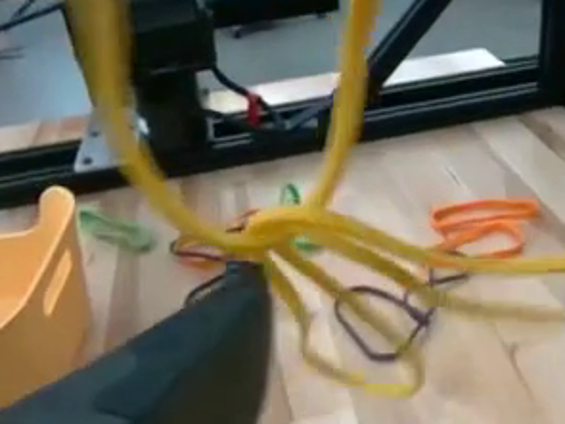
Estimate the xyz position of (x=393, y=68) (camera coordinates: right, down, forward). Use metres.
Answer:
(0.098, -0.126, 0.531)

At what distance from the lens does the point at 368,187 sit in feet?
1.60

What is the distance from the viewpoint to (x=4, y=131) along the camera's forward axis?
672 millimetres

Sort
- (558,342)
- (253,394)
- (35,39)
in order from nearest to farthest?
1. (253,394)
2. (558,342)
3. (35,39)

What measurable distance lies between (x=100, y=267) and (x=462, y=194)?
0.874 ft

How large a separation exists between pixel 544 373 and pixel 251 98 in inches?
13.77

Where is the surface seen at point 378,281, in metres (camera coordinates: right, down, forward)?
(0.062, 0.044, 0.393)

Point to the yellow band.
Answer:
[326,242]

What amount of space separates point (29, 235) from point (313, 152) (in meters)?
0.24

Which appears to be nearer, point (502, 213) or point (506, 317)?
point (506, 317)

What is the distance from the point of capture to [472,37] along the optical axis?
2.80 meters

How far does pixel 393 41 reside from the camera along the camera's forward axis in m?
0.52

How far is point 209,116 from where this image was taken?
1.827 feet

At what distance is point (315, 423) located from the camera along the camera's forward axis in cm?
31.3

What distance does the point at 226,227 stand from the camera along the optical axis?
1.545 ft

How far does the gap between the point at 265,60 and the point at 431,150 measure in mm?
2123

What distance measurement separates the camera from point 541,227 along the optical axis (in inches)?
16.22

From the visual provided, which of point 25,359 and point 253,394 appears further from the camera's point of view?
point 25,359
